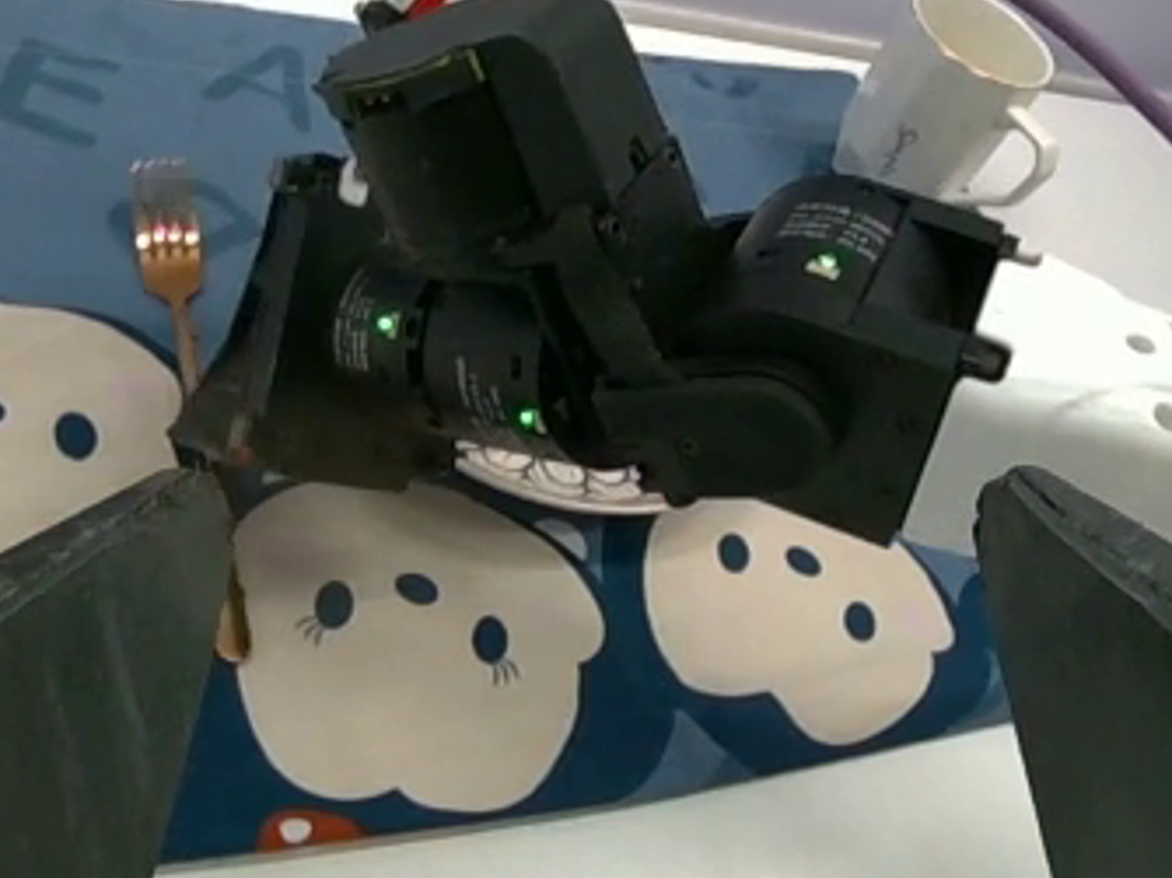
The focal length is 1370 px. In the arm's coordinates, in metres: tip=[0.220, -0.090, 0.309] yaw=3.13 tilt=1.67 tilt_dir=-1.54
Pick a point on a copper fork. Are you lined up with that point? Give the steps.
Copper fork: at (176, 253)
Going straight down, the gripper lands: below the image
Error right in the image ≈ -0.081 m
Error up in the image ≈ 0.286 m
Image right, in the arm's axes = (cos(yaw), sin(yaw)) = (cos(3.13), sin(3.13)) = (-1.000, 0.012)
Image up, in the arm's axes = (-sin(yaw), cos(yaw)) = (-0.012, -1.000)
Move = error right * image right + error up * image up = -0.081 * (-1.000, 0.012) + 0.286 * (-0.012, -1.000) = (0.078, -0.287) m
New position = tip + move = (0.220, -0.090) + (0.078, -0.287) = (0.298, -0.377) m
Length of the move = sqrt(0.078^2 + (-0.287)^2) = 0.297 m
Lined up (within 0.02 m)? 0.297 >= 0.02, so no
